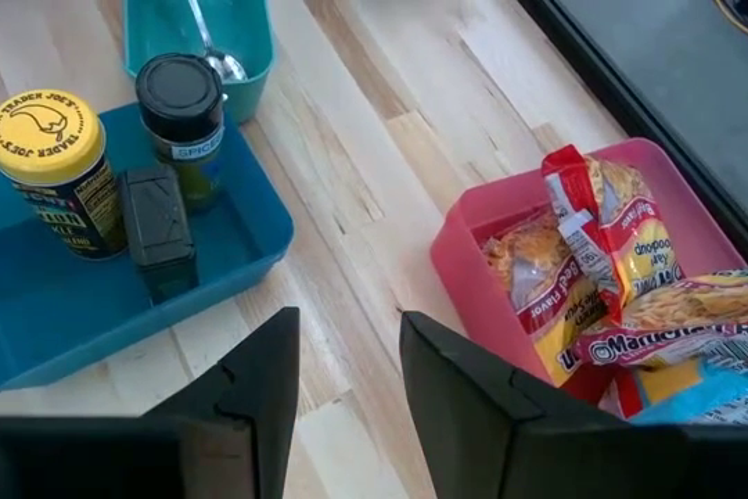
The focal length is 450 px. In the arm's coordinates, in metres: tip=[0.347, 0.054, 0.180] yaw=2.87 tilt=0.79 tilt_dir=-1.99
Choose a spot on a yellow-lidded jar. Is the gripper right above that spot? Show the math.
Yellow-lidded jar: pixel (43, 125)
Going straight down, the gripper lands at: (281, 403)
Error right in the image ≈ -0.123 m
Error up in the image ≈ 0.108 m
Image right, in the arm's axes = (cos(yaw), sin(yaw)) = (cos(2.87), sin(2.87)) = (-0.963, 0.268)
Image up, in the arm's axes = (-sin(yaw), cos(yaw)) = (-0.268, -0.963)
Move = error right × image right + error up × image up = -0.123 × (-0.963, 0.268) + 0.108 × (-0.268, -0.963) = (0.090, -0.137) m
Target = tip + move = (0.347, 0.054) + (0.090, -0.137) = (0.437, -0.083) m
Distance to move = √(0.090² + (-0.137)²) = 0.164 m
Lined up (within 0.02 m)? 0.164 ≥ 0.02, so no
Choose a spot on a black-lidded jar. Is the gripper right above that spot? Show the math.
Black-lidded jar: pixel (179, 89)
Going straight down, the gripper lands at: (281, 403)
Error right in the image ≈ -0.068 m
Error up in the image ≈ 0.144 m
Image right, in the arm's axes = (cos(yaw), sin(yaw)) = (cos(2.87), sin(2.87)) = (-0.963, 0.268)
Image up, in the arm's axes = (-sin(yaw), cos(yaw)) = (-0.268, -0.963)
Move = error right × image right + error up × image up = -0.068 × (-0.963, 0.268) + 0.144 × (-0.268, -0.963) = (0.027, -0.157) m
Target = tip + move = (0.347, 0.054) + (0.027, -0.157) = (0.374, -0.103) m
Distance to move = √(0.027² + (-0.157)²) = 0.159 m
Lined up (within 0.02 m)? 0.159 ≥ 0.02, so no
